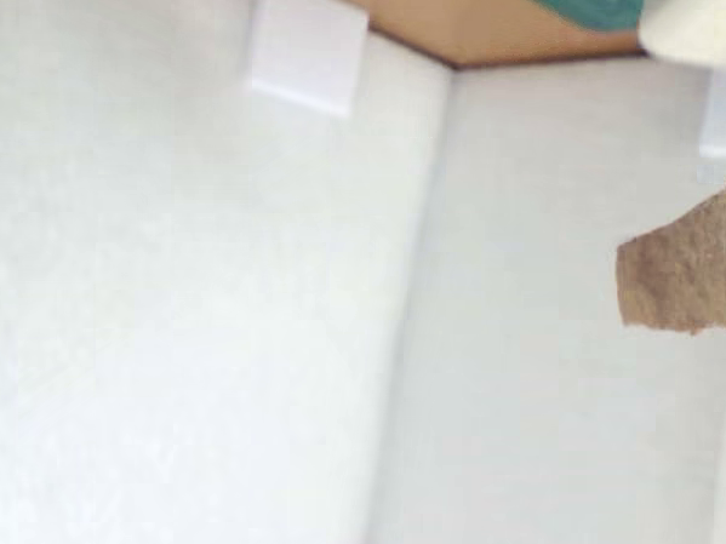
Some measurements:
Prompt: Please tell me the depth of point (639, 64) as seen from the camera.
Response: about 51.5 centimetres

Prompt: Please tell me the depth of point (67, 319) as seen from the camera.
Response: about 43.5 centimetres

Prompt: Please tell me the depth of point (541, 315) as seen from the camera.
Response: about 53.3 centimetres

Prompt: Please tell me the depth of point (529, 143) as seen from the camera.
Response: about 55.5 centimetres

Prompt: Please tell me the depth of point (398, 205) as seen from the camera.
Response: about 58.3 centimetres

Prompt: Please tell me the depth of point (718, 469) as seen from the camera.
Response: about 45.3 centimetres

